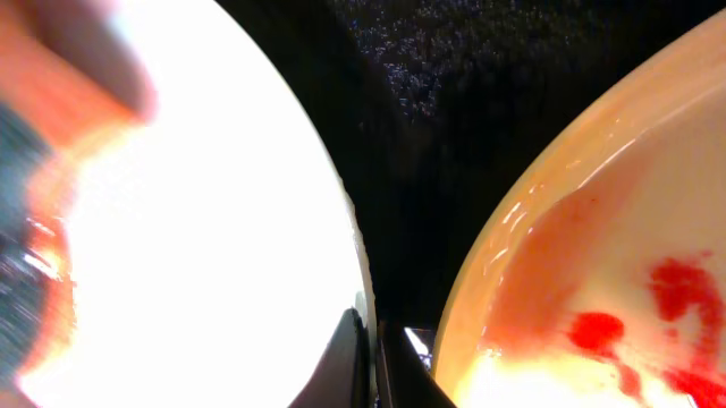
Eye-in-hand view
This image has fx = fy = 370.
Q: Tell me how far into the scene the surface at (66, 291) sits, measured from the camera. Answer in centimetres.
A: 13.3 cm
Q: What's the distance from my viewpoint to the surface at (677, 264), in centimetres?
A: 8.5 cm
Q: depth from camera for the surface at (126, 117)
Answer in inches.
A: 4.3 in
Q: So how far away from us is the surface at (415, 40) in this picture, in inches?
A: 3.3 in
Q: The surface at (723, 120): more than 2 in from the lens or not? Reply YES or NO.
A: YES
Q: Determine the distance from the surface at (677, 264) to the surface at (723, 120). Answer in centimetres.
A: 3.3 cm
